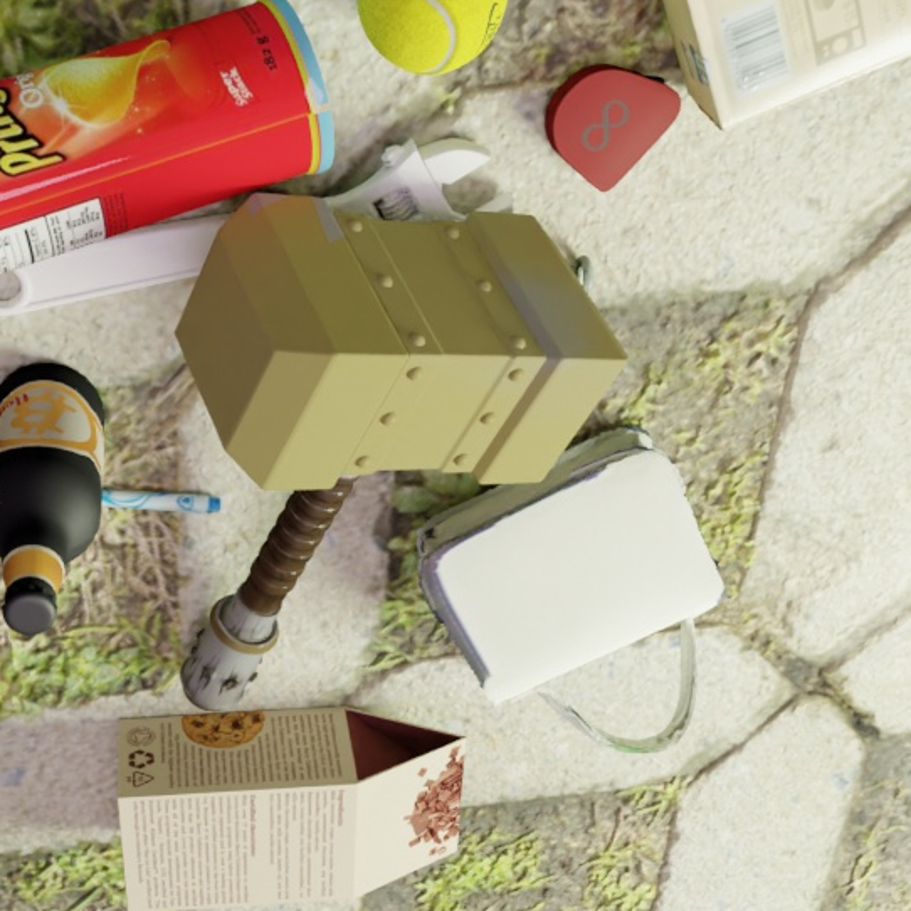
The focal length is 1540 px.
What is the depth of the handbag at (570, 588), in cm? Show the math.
Edge pixels: (518, 485), (652, 752)
Real size: about 16.7 cm
Apparent size = sqrt((652 - 518)^2 + (752 - 485)^2) = 299 px
Distance = focal length * real size / apparent size = 1540 * 16.7 / 299 = 86.0 cm
